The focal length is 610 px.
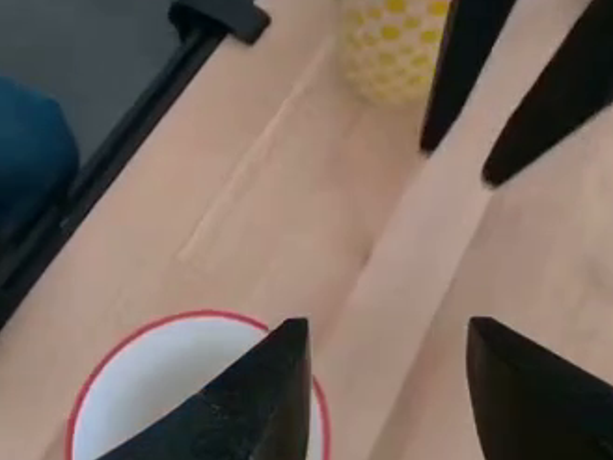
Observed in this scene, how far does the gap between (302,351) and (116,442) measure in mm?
135

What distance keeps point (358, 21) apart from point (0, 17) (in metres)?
1.31

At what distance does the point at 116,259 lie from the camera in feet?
1.08

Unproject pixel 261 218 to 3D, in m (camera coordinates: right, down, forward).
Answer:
(-0.025, -0.006, 0.342)

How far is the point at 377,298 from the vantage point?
0.32 metres

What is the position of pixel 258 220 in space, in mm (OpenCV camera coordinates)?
(-27, -5, 341)

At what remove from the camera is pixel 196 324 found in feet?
0.70

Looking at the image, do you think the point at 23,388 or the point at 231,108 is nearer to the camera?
the point at 23,388

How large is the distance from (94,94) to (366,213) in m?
1.09

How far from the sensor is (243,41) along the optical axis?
0.39 meters

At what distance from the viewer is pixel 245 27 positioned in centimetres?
39.1

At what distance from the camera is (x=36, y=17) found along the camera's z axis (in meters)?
1.36

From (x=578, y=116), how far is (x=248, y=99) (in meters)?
0.26

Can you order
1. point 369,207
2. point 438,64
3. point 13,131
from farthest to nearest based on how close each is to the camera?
1. point 13,131
2. point 369,207
3. point 438,64

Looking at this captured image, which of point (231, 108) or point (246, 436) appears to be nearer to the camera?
point (246, 436)

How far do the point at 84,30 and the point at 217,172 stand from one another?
1.16 meters

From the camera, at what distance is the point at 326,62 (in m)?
0.39

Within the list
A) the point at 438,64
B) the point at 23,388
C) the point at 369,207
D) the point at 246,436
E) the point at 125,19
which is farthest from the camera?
the point at 125,19

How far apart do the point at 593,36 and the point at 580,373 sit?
0.10m

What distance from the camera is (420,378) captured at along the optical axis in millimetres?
305

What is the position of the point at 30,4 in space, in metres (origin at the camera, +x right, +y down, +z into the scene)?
(-0.616, -0.506, 1.378)

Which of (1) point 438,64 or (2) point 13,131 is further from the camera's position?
(2) point 13,131

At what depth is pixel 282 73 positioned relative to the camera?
15.10 inches
